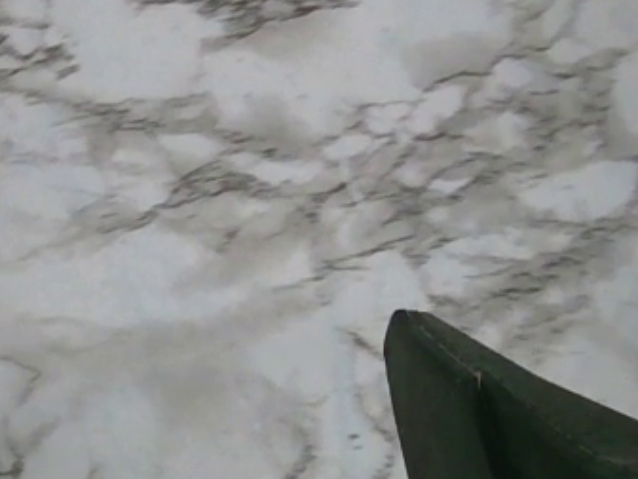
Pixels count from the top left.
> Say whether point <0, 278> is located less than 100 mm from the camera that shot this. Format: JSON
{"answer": false}
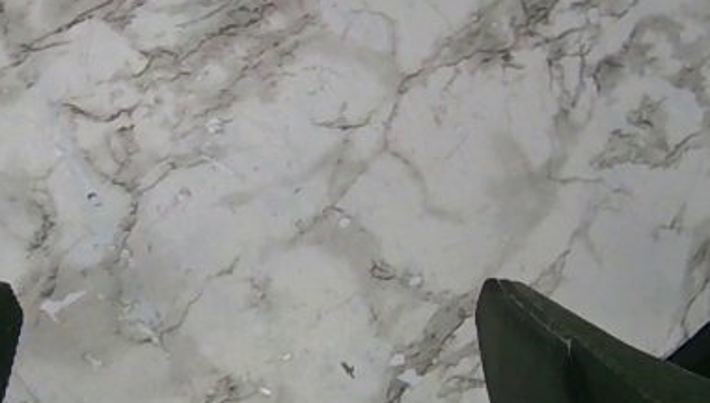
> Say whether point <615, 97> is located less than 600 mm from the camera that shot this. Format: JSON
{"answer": true}
